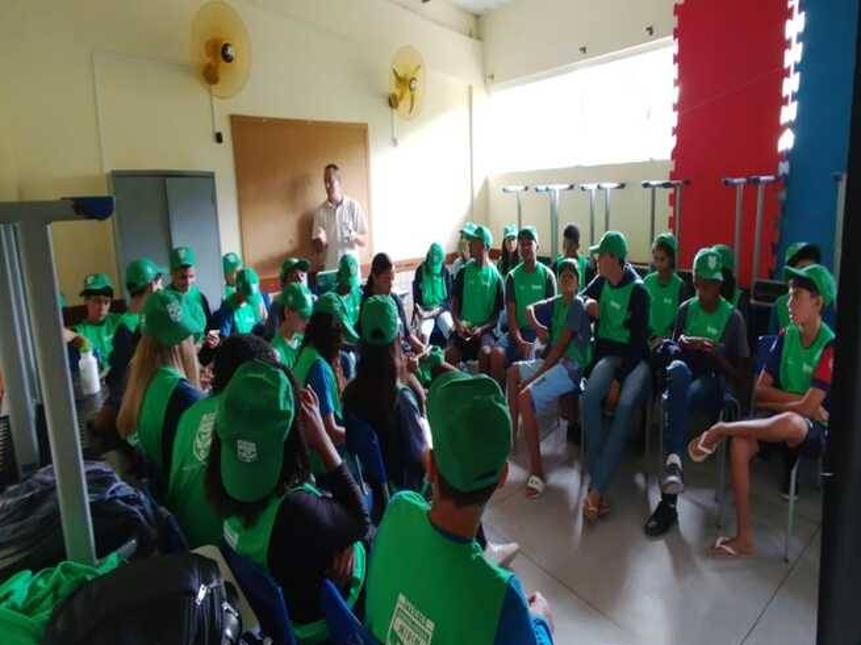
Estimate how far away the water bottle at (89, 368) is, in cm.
247.9
